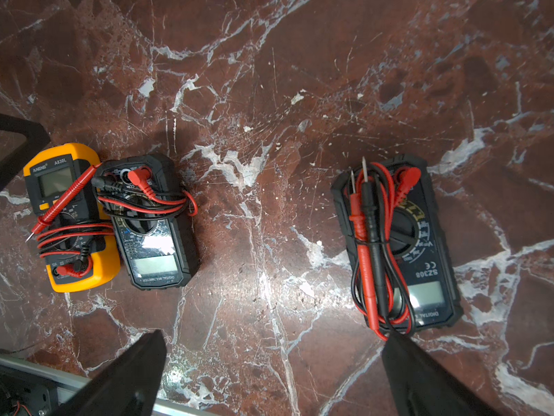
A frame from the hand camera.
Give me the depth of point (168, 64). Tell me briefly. The z-distance from the camera to point (168, 64) is 230 mm.
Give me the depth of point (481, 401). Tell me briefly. The z-distance from the camera to point (481, 401) is 64 mm.
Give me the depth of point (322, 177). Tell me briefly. The z-distance from the camera to point (322, 177) is 205 mm.
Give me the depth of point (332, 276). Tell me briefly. The z-distance from the camera to point (332, 276) is 212 mm.
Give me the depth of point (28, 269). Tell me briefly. The z-distance from the camera to point (28, 269) is 318 mm.
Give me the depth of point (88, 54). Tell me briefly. The z-distance from the camera to point (88, 54) is 253 mm.
